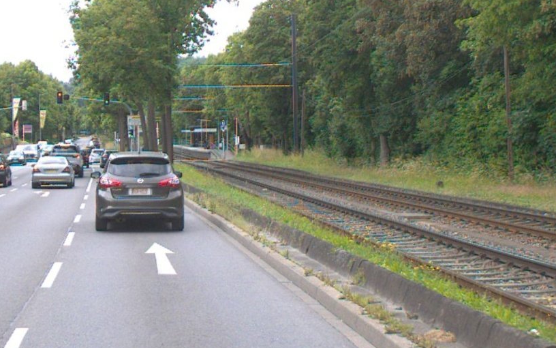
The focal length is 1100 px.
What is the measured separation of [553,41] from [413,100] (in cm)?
2048

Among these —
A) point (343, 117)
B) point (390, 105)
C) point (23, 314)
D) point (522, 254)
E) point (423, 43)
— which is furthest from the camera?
point (343, 117)

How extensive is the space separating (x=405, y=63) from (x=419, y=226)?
31.7m

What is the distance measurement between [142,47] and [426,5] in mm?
24199

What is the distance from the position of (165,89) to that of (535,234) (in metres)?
44.4

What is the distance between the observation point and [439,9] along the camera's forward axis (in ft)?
148

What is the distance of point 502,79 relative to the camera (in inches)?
1696

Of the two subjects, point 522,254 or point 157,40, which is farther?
point 157,40

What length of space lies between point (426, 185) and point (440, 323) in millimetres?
32337

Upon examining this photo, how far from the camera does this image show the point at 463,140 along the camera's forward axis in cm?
4597

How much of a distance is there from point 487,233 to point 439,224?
2515mm

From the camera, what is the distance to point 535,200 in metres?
30.5

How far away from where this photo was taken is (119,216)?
20.5 metres

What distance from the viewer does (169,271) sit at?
14432mm

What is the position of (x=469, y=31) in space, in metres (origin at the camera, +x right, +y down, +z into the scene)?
(7.50, -5.38, 44.36)

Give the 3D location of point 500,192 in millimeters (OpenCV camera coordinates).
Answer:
(6545, 501, 33492)

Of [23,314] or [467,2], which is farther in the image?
[467,2]

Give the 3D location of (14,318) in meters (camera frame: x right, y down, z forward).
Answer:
(-2.46, 1.29, 10.13)

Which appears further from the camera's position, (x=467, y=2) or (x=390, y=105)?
(x=390, y=105)

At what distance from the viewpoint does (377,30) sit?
50972mm

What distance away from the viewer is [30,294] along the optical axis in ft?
38.9

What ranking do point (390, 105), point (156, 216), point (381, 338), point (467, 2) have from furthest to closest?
point (390, 105) → point (467, 2) → point (156, 216) → point (381, 338)

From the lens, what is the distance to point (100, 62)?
65049mm
